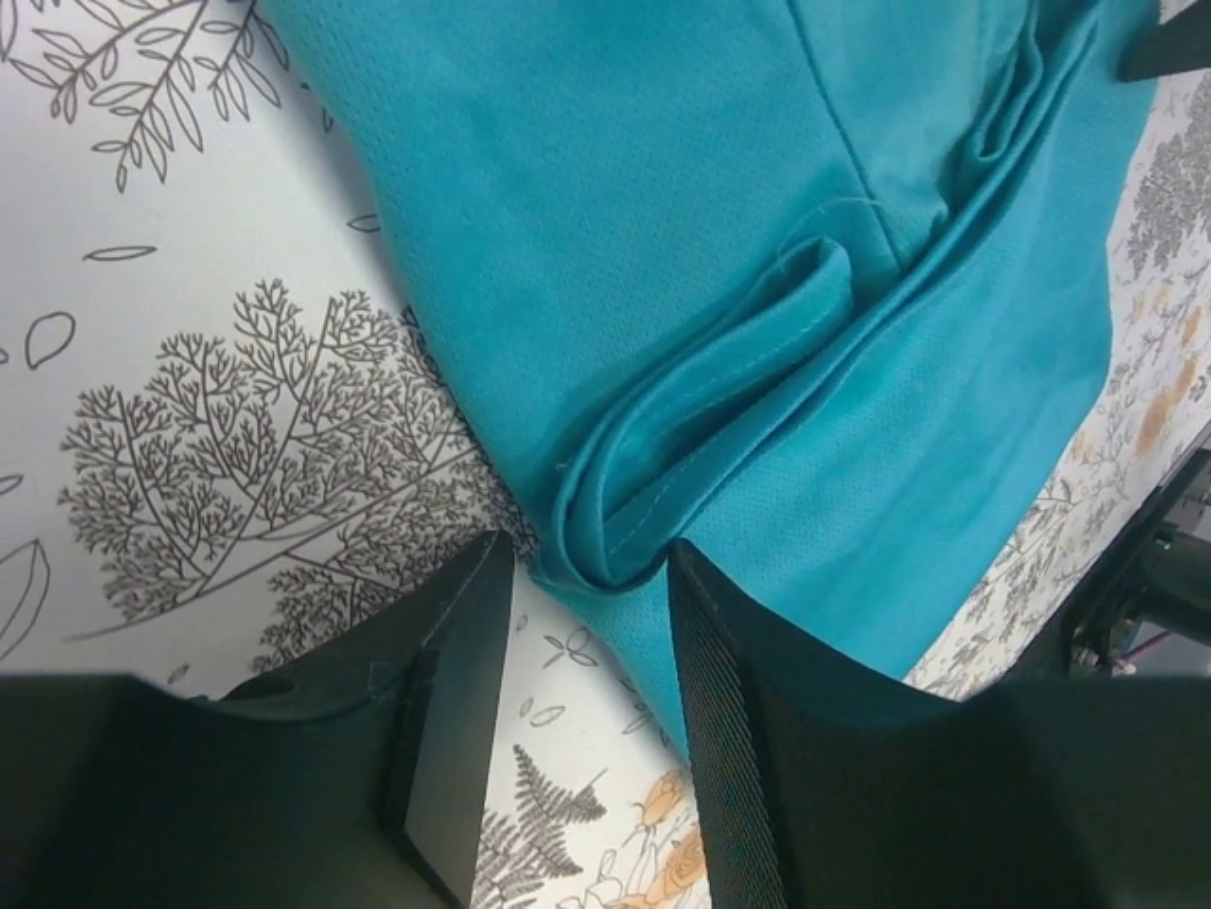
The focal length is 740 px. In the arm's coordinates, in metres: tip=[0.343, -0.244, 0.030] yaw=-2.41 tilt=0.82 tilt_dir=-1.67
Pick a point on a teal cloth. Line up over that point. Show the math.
Teal cloth: at (750, 264)
Where the gripper would land: (577, 547)
Gap right in the image ≈ 0.039 m
Gap up in the image ≈ 0.054 m
Image right, in the arm's axes = (cos(yaw), sin(yaw)) = (cos(-2.41), sin(-2.41)) = (-0.744, -0.668)
Image up, in the arm's axes = (-sin(yaw), cos(yaw)) = (0.668, -0.744)
Move = gap right · image right + gap up · image up = 0.039 · (-0.744, -0.668) + 0.054 · (0.668, -0.744) = (0.007, -0.066) m
Goal = tip + move = (0.343, -0.244) + (0.007, -0.066) = (0.350, -0.310) m
Distance to move = √(0.007² + (-0.066)²) = 0.066 m
Already lined up (within 0.02 m)? 0.066 ≥ 0.02, so no
